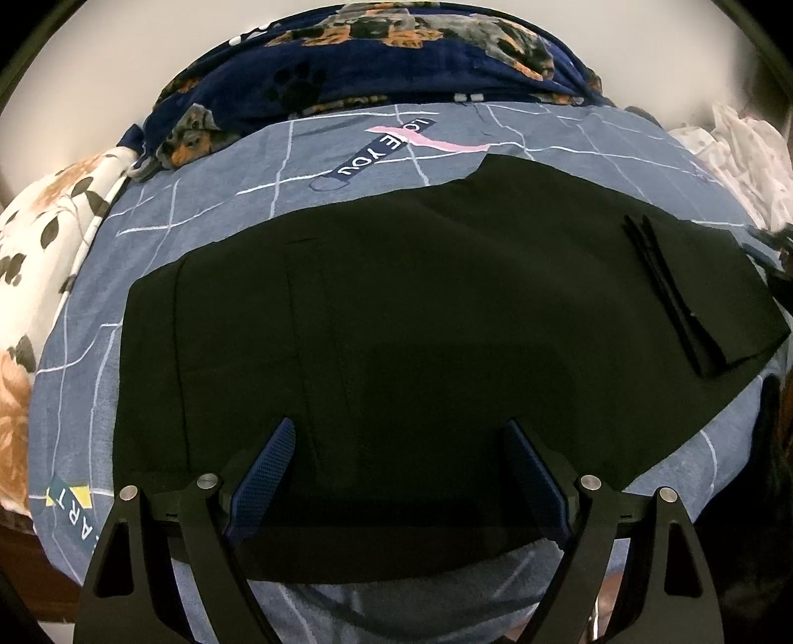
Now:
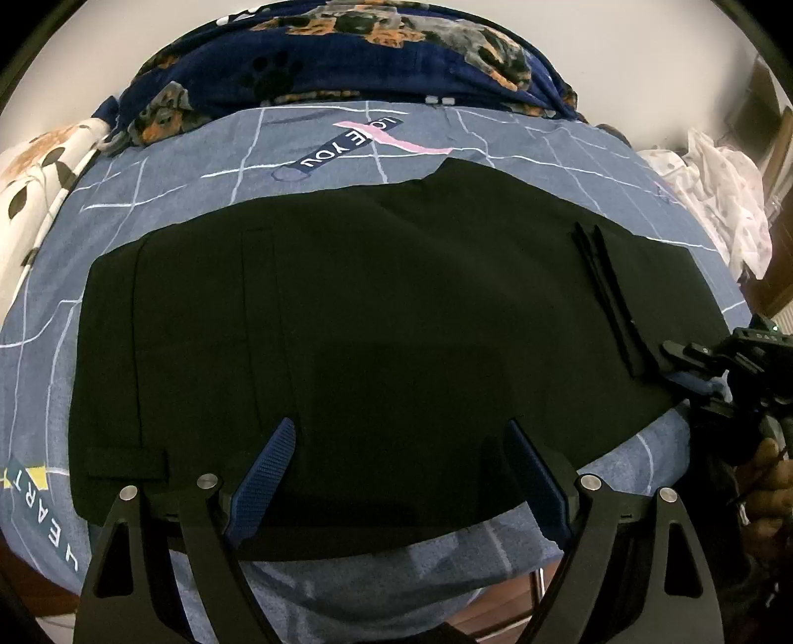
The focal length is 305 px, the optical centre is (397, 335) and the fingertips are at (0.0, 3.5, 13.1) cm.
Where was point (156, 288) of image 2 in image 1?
[200, 307]
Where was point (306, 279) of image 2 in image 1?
[359, 289]
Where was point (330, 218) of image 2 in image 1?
[377, 224]
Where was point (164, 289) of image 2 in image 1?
[208, 307]
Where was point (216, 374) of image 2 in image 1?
[268, 394]
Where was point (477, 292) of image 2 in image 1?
[538, 292]
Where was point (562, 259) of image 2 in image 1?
[617, 253]
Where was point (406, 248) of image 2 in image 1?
[461, 251]
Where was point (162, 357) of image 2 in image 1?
[210, 379]
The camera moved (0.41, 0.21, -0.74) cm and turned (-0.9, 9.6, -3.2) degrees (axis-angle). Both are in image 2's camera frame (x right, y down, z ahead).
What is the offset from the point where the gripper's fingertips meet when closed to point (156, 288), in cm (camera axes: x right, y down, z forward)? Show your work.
Same point in image 1: (200, 307)
Lens distortion: too large to triangulate
Estimated depth ~ 12.3 cm
Right of the camera ~ -12.8 cm
Down from the camera ~ -2.5 cm
From the fingertips = (right, down, depth) - fingertips = (-12.8, -2.5, 12.3) - (0.0, 3.5, 13.1) = (-12.8, -6.0, -0.8) cm
Between the fingers? no
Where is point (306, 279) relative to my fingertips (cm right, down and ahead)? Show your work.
Same point in image 1: (359, 289)
Lens distortion: small
Without the rotation = (359, 289) rotated by (0.9, -9.6, 3.2) degrees = (308, 279)
Disparity in x = 308 - 306 = 2 px, too small to triangulate
Estimated depth ~ 14.1 cm
Right of the camera ~ -4.4 cm
Down from the camera ~ -2.7 cm
From the fingertips = (right, down, depth) - fingertips = (-4.4, -2.7, 14.1) - (0.0, 3.5, 13.1) = (-4.4, -6.2, 1.0) cm
Between the fingers? no
